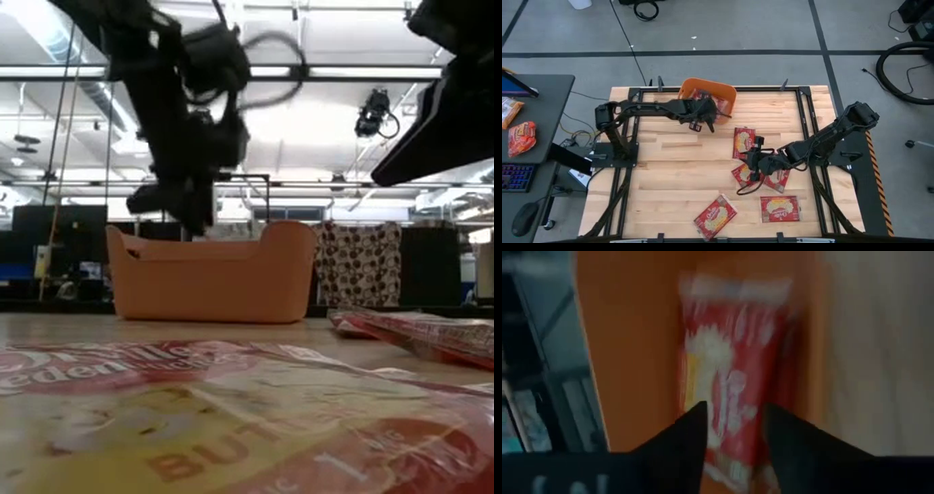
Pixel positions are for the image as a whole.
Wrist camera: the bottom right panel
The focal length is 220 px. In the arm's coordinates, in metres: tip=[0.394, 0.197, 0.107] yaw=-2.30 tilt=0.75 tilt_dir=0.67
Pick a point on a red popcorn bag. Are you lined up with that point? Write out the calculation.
Red popcorn bag: pixel (731, 366)
Where the gripper would land if lowered straight down: (810, 379)
Error right in the picture ~ -0.043 m
Error up in the picture ~ 0.012 m
Picture right, in the arm's axes = (cos(yaw), sin(yaw)) = (cos(-2.30), sin(-2.30)) = (-0.666, -0.746)
Picture up, in the arm's axes = (-sin(yaw), cos(yaw)) = (0.746, -0.666)
Move = error right * picture right + error up * picture up = -0.043 * (-0.666, -0.746) + 0.012 * (0.746, -0.666) = (0.038, 0.024) m
Target = tip + move = (0.394, 0.197) + (0.038, 0.024) = (0.432, 0.221) m
Length of the move = sqrt(0.038**2 + 0.024**2) = 0.045 m
Lined up (within 0.02 m)? 0.045 >= 0.02, so no
